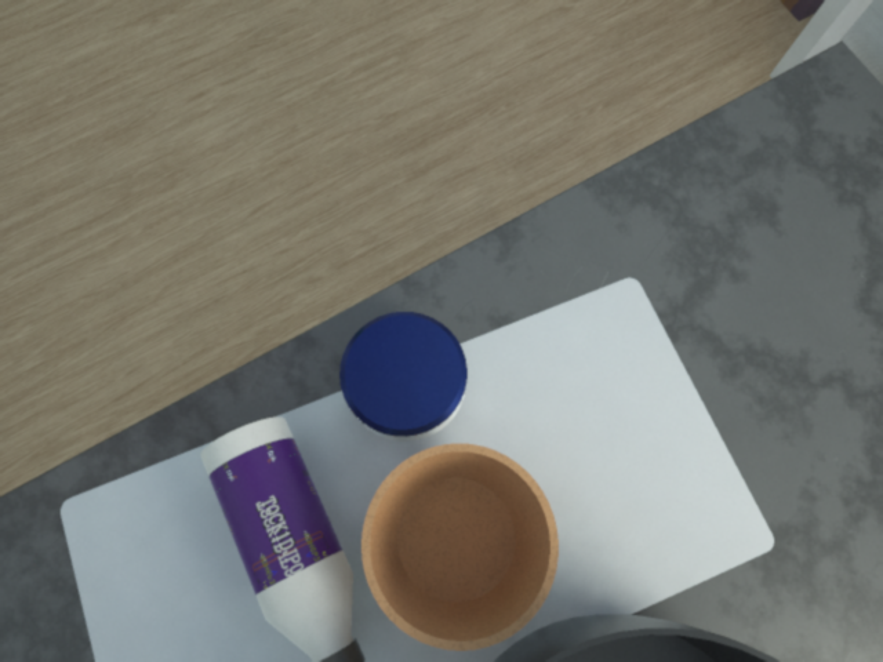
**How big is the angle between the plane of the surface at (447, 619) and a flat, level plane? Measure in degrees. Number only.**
82

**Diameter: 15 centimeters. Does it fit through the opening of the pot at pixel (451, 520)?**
no

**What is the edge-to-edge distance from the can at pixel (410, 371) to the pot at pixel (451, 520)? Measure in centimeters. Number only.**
2

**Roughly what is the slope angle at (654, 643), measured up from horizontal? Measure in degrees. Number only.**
0

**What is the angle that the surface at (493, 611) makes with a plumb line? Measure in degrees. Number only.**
8

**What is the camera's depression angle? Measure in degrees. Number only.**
74

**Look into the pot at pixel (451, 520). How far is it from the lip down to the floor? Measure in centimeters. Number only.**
8

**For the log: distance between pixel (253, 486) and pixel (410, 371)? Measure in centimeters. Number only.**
12

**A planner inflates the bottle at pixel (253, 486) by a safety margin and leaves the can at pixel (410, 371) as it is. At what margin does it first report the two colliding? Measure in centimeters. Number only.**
4

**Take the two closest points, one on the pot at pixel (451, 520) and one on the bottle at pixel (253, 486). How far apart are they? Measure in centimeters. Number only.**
2

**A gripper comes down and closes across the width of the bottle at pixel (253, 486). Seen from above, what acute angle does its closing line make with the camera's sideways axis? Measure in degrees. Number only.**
28

